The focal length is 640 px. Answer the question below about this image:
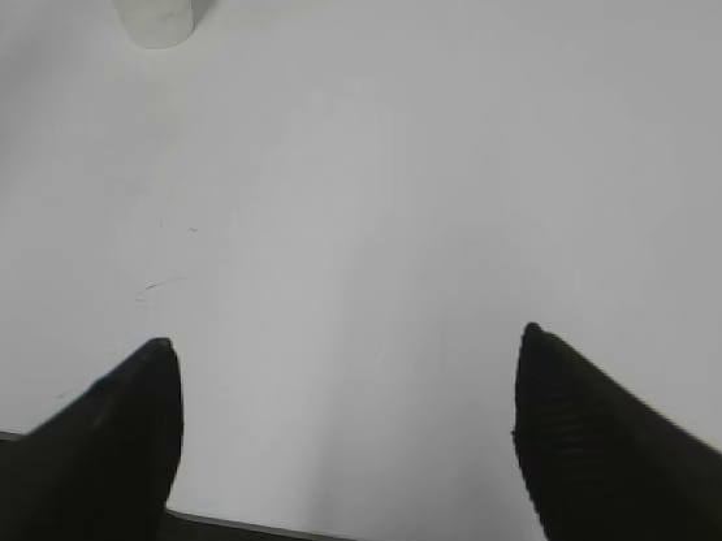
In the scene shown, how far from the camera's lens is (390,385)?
1.189ft

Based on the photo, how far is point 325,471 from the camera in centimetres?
33.6

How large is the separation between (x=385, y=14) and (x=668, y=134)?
0.832 ft

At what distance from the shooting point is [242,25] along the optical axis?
21.41 inches

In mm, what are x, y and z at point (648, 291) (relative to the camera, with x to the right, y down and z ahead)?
(178, 13, 401)

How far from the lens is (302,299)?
392 mm

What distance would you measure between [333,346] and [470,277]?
0.323 feet

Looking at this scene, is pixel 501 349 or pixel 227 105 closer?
pixel 501 349

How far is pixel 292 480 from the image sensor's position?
0.33m

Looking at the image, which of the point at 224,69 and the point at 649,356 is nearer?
the point at 649,356

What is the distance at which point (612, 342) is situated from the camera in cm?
38.1

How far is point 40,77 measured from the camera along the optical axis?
0.50m

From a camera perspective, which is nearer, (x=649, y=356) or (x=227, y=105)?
(x=649, y=356)

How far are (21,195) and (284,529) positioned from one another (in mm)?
285

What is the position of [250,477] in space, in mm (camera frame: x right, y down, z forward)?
(-57, 106, 333)

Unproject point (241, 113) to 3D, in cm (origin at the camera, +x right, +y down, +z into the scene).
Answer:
(-9.1, -12.0, 48.2)

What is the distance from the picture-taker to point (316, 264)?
1.336 ft

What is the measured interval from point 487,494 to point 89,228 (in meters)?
0.29

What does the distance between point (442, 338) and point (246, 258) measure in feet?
0.44

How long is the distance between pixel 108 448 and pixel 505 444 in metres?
0.29

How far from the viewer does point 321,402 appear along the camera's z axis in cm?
35.6
